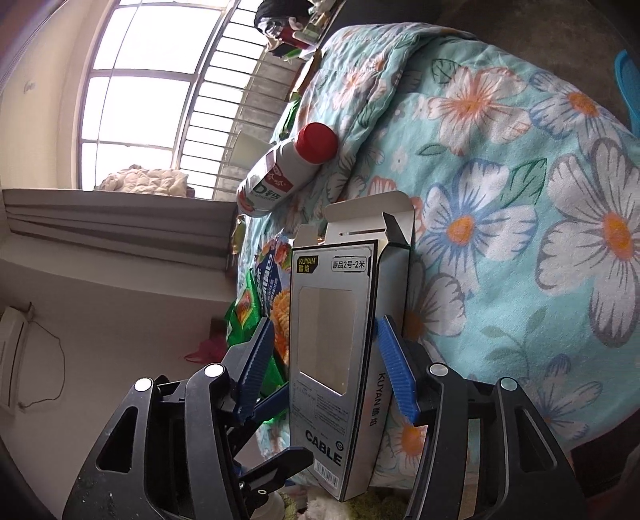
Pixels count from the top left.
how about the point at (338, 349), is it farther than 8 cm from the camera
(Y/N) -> Y
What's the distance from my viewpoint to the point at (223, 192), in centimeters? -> 231.4 cm
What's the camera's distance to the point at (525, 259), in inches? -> 2.5 in
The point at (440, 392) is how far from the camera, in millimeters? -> 63 mm
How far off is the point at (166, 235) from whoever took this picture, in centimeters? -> 130.1 cm
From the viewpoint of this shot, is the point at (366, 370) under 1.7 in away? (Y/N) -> N
